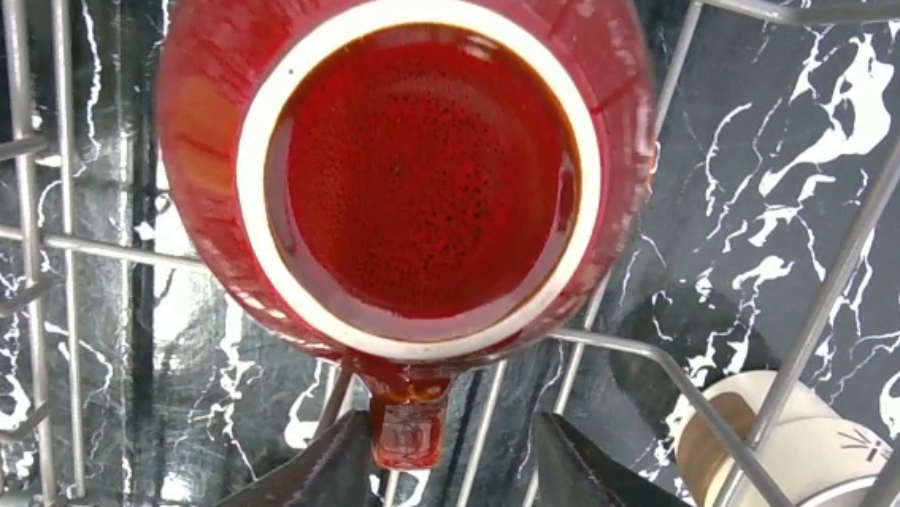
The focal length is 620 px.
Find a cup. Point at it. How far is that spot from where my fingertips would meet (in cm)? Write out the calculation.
Where the fingertips would meet: pixel (451, 426), depth ≈ 14.9 cm
Cup: pixel (408, 140), depth ≈ 9.9 cm
Ahead = object depth - fingertip depth = 9.9 - 14.9 = -5.0 cm
Right of the fingertips ≈ -0.6 cm
Down from the fingertips ≈ -5.2 cm
Straight-line distance = √(ahead² + right² + down²) = √((-5.0)² + (-0.6)² + (-5.2)²) = 7.2 cm
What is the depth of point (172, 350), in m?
0.247
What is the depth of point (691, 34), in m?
0.205
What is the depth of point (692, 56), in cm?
20.9
